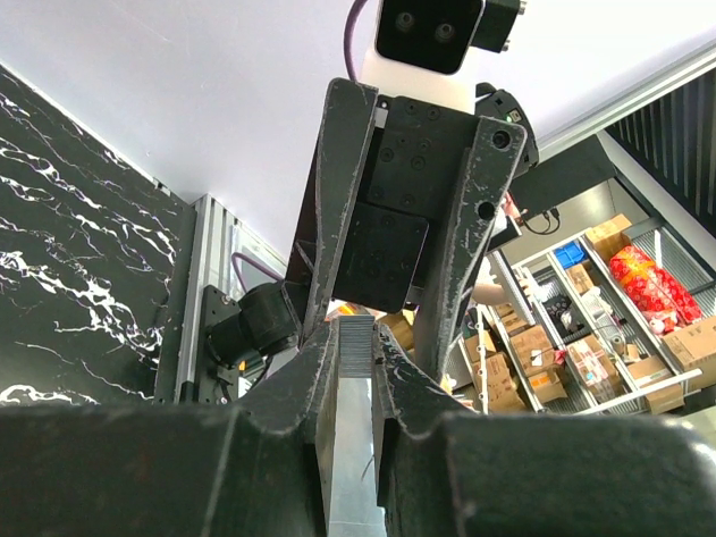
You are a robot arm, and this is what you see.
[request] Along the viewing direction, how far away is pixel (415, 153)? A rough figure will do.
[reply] 203 millimetres.
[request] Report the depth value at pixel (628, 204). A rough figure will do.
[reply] 4131 millimetres.
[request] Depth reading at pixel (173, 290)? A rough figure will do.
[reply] 606 millimetres.
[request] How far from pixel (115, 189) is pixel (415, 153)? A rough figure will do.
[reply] 539 millimetres.
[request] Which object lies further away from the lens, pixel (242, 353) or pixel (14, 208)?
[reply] Pixel (242, 353).
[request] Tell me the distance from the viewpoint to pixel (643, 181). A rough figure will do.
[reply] 4095 millimetres.
